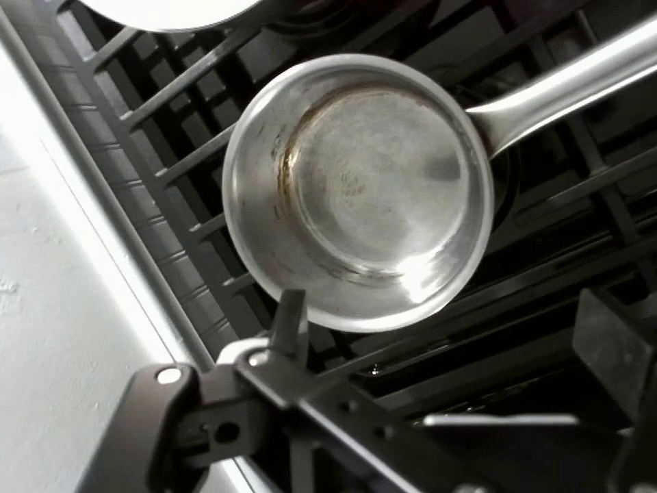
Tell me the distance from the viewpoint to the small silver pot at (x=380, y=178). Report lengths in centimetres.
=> around 33.9 centimetres
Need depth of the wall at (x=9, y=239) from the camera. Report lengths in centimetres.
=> around 39.9 centimetres
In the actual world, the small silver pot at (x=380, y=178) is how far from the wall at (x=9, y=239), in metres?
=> around 0.290 metres
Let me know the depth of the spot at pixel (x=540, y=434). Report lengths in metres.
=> around 0.091 metres
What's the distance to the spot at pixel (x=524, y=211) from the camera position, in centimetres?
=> around 32.9 centimetres
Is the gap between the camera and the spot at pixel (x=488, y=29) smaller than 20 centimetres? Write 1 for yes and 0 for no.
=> 0
